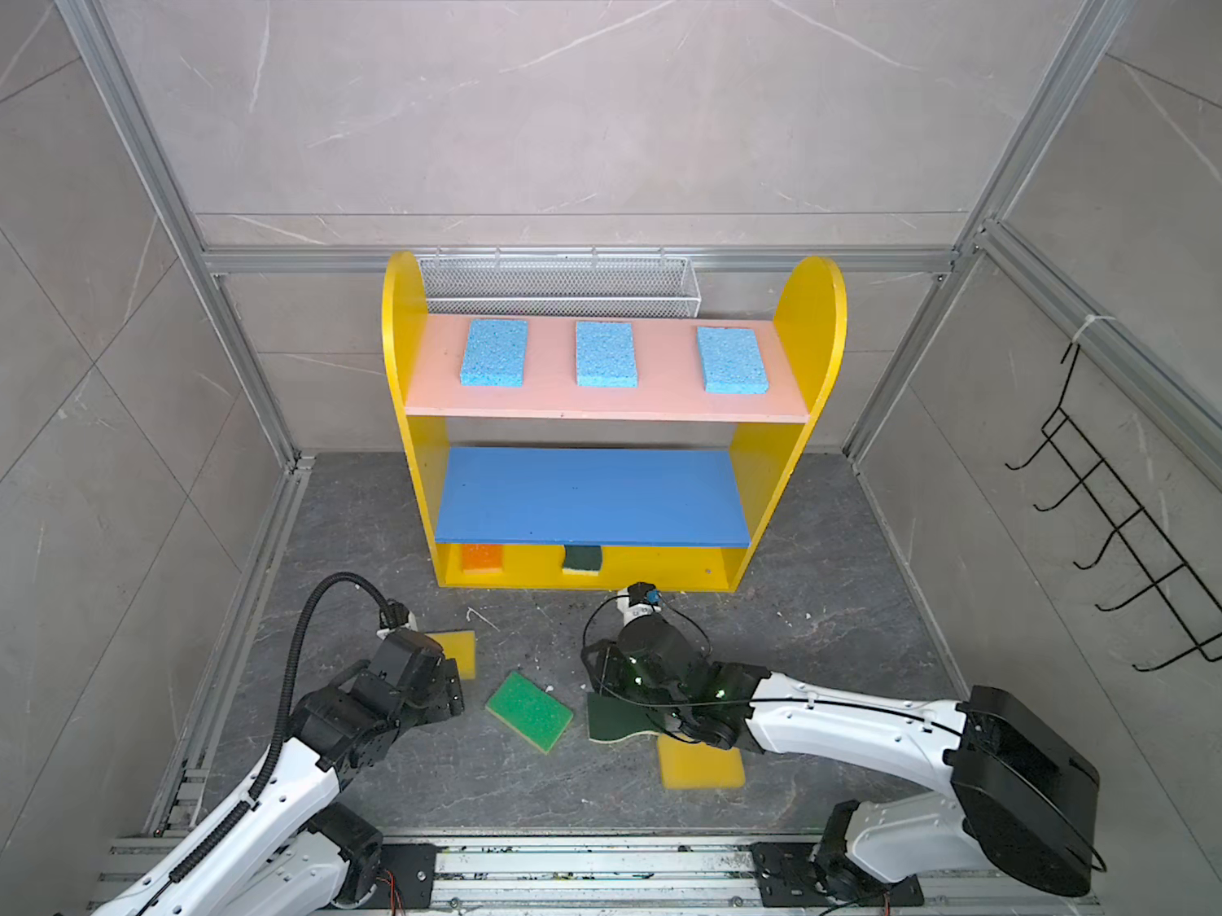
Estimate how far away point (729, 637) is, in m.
0.968
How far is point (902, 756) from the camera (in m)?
0.479
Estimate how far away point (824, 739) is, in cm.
53.4
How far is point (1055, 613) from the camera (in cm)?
80.2
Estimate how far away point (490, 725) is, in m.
0.876
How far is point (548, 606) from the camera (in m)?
1.006
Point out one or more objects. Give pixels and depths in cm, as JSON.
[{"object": "orange yellow sponge", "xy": [478, 557], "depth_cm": 104.3}, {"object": "right dark green wavy sponge", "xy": [577, 556], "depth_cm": 102.9}, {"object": "yellow shelf with coloured boards", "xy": [662, 446], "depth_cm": 126.5}, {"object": "aluminium rail base", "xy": [688, 896], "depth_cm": 74.5}]
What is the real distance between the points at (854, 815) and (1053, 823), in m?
0.268
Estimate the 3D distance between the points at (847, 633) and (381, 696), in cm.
76.4
